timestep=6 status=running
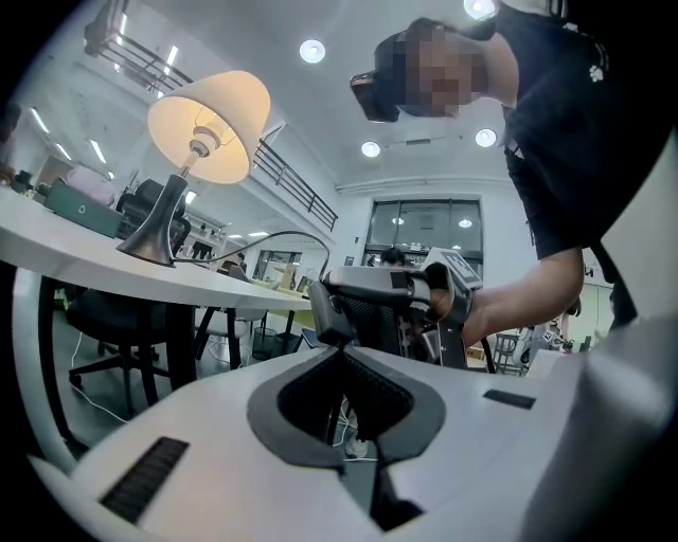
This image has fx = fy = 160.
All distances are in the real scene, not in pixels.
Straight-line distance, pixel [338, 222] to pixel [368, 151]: 2.49 m.
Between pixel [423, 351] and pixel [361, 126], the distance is 5.42 m.
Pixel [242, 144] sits 0.17 m from the camera.
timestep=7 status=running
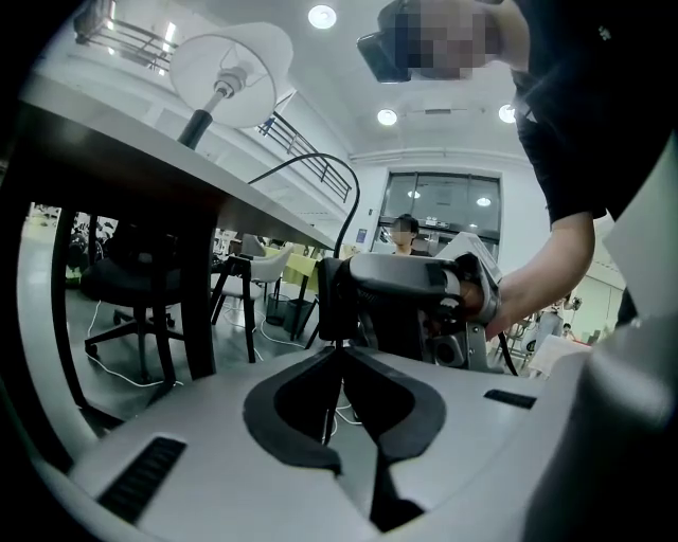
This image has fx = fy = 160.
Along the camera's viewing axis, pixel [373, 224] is 4.64 m out.
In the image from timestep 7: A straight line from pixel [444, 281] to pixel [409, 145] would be 5.86 m long.
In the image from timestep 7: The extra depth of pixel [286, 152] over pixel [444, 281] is 2.97 m.
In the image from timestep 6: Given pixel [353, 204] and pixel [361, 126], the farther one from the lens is pixel [353, 204].
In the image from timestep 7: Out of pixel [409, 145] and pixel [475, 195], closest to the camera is pixel [475, 195].
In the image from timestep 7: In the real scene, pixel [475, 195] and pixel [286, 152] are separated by 5.08 m, point to point.
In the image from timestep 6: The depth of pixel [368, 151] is 3.84 m.
